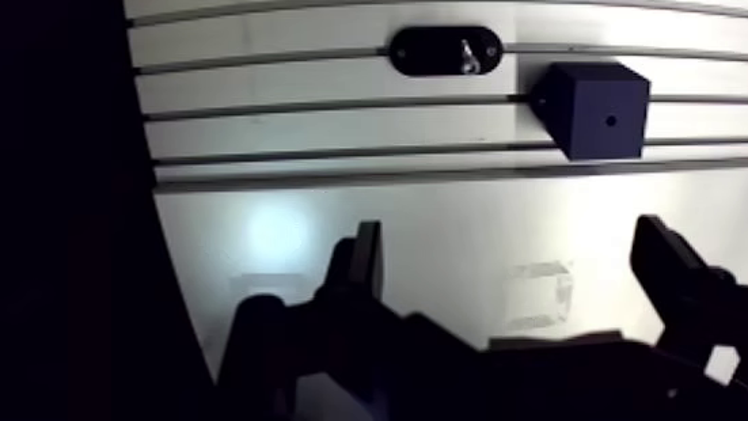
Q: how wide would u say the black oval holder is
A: About 1.8 in
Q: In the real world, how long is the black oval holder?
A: About 4.3 in
